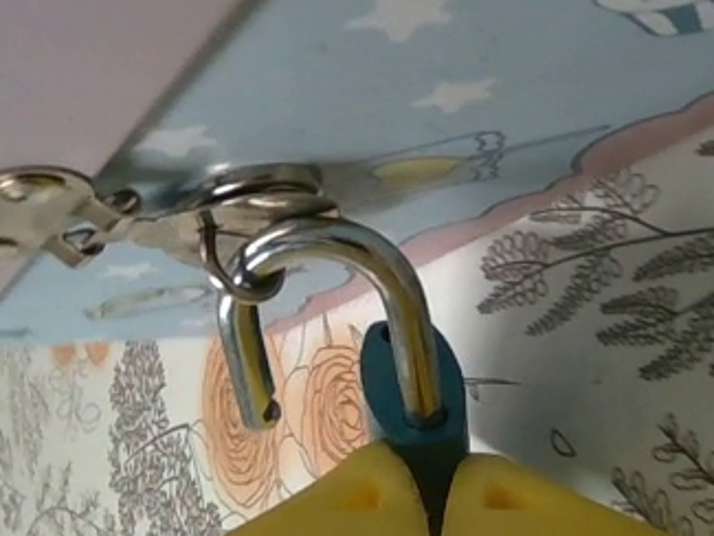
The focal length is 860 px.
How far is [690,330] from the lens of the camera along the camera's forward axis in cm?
9.1

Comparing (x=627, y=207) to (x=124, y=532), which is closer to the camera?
(x=627, y=207)

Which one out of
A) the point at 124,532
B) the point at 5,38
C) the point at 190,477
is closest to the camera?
the point at 5,38

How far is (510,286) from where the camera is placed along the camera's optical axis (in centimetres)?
11.6

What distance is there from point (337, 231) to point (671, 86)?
3.6cm

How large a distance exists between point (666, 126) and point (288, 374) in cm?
9.9

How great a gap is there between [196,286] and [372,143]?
0.158ft

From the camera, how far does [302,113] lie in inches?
2.91

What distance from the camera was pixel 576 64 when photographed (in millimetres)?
72

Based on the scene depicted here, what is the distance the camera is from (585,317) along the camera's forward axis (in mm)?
104

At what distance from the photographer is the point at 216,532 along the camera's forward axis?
7.75 inches

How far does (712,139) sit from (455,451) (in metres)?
0.044

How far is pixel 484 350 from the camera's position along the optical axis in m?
0.120

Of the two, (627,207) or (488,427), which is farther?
(488,427)

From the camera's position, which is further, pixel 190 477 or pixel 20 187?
pixel 190 477

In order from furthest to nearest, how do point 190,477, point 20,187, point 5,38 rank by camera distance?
point 190,477
point 20,187
point 5,38

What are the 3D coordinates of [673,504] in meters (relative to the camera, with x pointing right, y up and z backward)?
(0.035, -0.026, -0.094)

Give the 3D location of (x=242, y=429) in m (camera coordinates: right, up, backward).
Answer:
(-0.023, -0.033, -0.186)

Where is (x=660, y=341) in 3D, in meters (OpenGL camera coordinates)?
(0.034, -0.008, -0.095)

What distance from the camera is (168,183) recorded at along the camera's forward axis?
0.084 m

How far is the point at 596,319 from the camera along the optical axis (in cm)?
10.3

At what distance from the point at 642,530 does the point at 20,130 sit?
6.1cm
